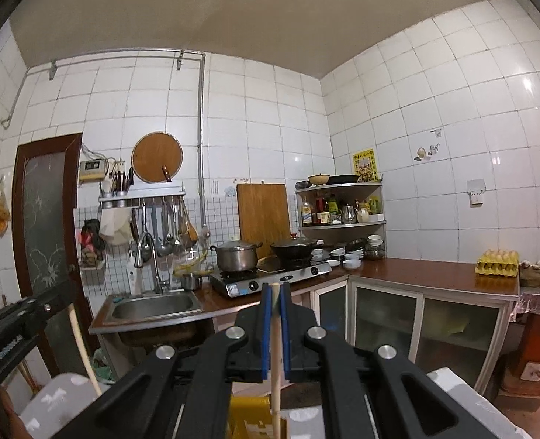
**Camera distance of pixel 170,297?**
1.19 metres.

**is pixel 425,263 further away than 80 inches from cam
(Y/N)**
N.

